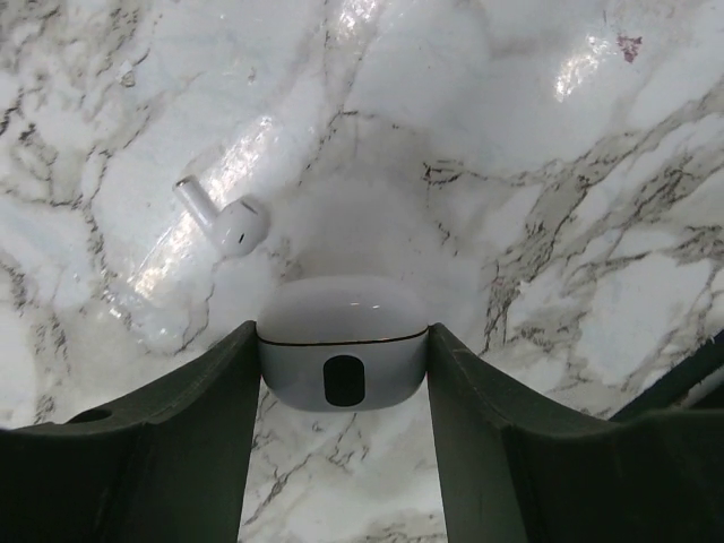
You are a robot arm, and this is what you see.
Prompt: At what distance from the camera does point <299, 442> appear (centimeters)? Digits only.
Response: 18

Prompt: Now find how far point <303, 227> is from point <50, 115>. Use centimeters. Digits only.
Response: 9

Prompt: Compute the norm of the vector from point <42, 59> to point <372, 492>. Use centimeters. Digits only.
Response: 20

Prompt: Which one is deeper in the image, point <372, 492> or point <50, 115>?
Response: point <372, 492>

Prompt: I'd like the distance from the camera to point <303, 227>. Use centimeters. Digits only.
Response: 15

